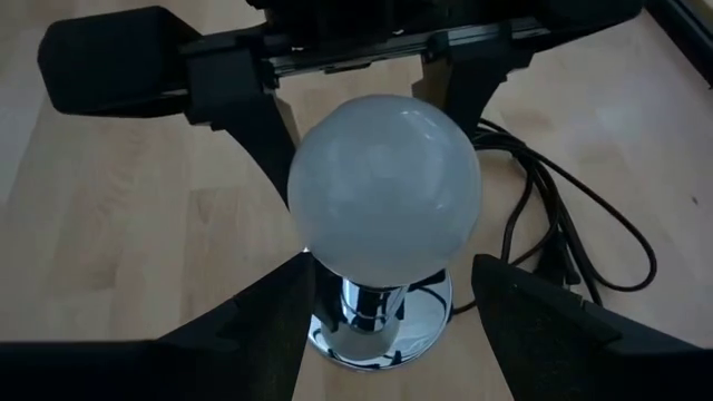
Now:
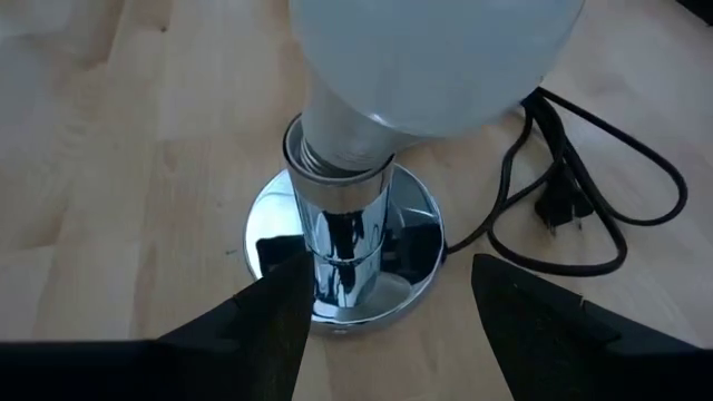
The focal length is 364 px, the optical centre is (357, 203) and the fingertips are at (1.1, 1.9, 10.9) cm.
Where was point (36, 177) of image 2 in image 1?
[91, 221]
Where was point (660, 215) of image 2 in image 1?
[635, 284]
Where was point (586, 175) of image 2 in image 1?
[577, 242]
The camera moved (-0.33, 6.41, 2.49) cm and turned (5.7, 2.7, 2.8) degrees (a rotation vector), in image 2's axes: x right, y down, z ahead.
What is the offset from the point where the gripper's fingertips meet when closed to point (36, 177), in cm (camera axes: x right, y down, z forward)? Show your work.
Same point in image 1: (91, 221)
Lens distortion: small
With the camera's turn undone = (91, 221) rotated by (-5.7, -2.7, -2.8) degrees = (62, 273)
Shift in y = 273 - 177 = 96 px
Pixels from centre = 273 - 203 = 70 px
Depth = (focal length * move down - pixels from centre * move ahead) / shift = (364 * 6.41 - 70 * 2.49) / 96 = (2333.24 - 174.3) / 96 = 2158.94 / 96 = 22.5 cm
Right of the camera ≈ -20.2 cm
Down from the camera ≈ -1.6 cm
Offset = (right, down, depth) - fingertips = (-20.2, -1.6, 22.5) - (1.1, 1.9, 10.9) = (-21.3, -3.5, 11.6) cm
Would closing now pinch that exact spot? no
